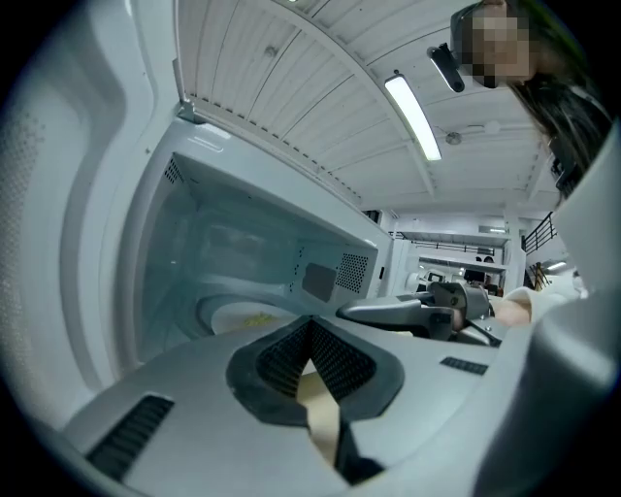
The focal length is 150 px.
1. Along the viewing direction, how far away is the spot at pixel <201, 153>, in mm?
83 mm
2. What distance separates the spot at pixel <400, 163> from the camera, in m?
2.101 m
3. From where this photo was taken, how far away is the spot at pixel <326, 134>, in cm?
201.2 cm
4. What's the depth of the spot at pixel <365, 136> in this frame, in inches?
71.8 in
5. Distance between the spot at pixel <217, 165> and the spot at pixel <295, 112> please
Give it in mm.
2480 mm
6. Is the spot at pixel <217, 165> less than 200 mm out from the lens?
Yep
